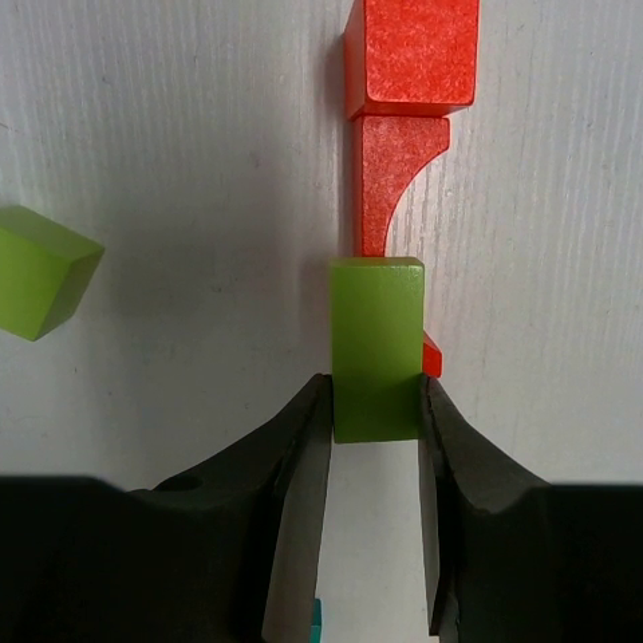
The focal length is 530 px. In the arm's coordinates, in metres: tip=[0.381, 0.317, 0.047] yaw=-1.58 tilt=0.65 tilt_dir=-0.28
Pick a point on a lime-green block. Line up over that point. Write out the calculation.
Lime-green block: pixel (377, 348)
Going straight down, the gripper lands at: (377, 387)
Offset right in the picture: about 0.000 m
Offset up in the picture: about 0.013 m
Picture right, in the arm's axes = (cos(yaw), sin(yaw)) = (cos(-1.58), sin(-1.58)) = (-0.009, -1.000)
Picture up, in the arm's axes = (-sin(yaw), cos(yaw)) = (1.000, -0.009)
Move = offset right * picture right + offset up * picture up = 0.000 * (-0.009, -1.000) + 0.013 * (1.000, -0.009) = (0.013, 0.000) m
Goal = tip + move = (0.381, 0.317) + (0.013, 0.000) = (0.394, 0.317) m
Distance to move = sqrt(0.013^2 + 0.000^2) = 0.013 m
Lined up to begin with (within 0.02 m)? 0.013 < 0.02, so yes
